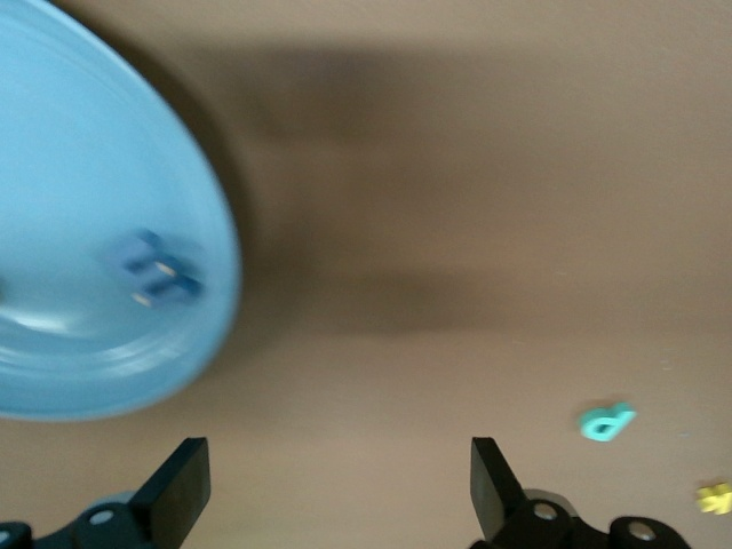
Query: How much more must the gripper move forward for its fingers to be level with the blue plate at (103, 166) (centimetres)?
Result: 2.6 centimetres from the fingertips.
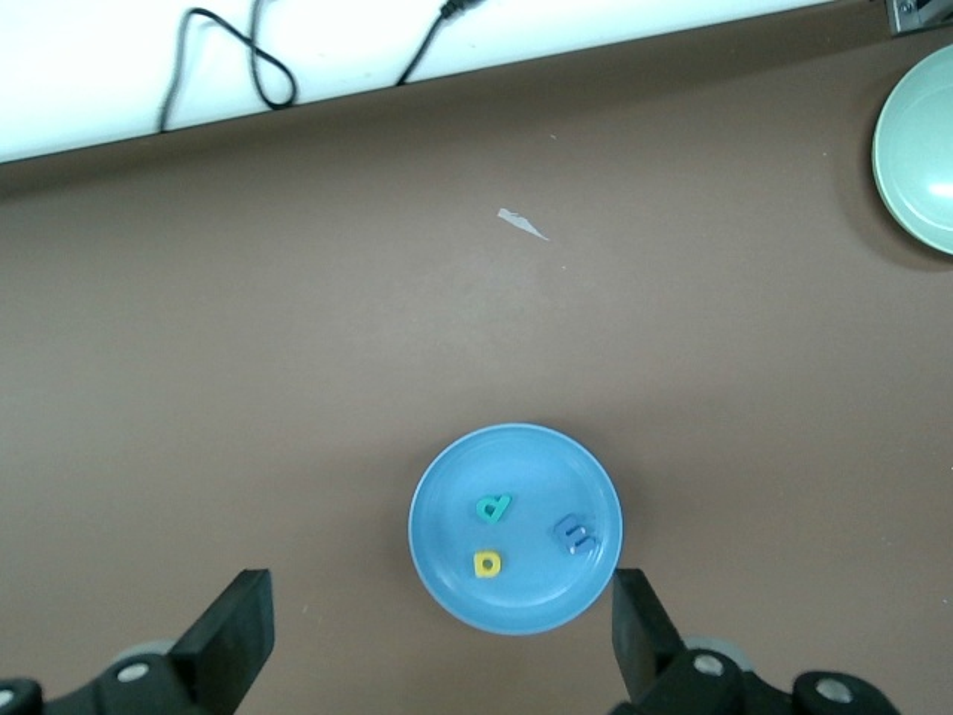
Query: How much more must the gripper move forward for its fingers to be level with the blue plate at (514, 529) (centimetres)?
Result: 37.7 centimetres from the fingertips.
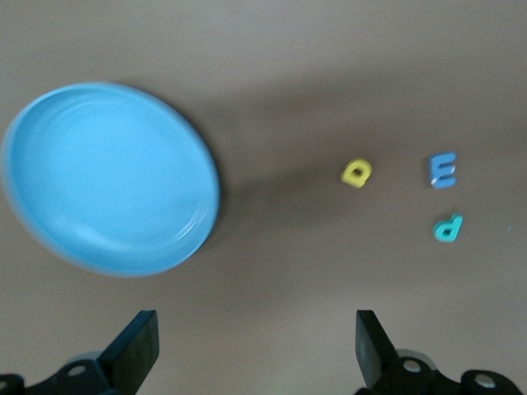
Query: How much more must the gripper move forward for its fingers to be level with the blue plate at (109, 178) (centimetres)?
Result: 17.9 centimetres from the fingertips.
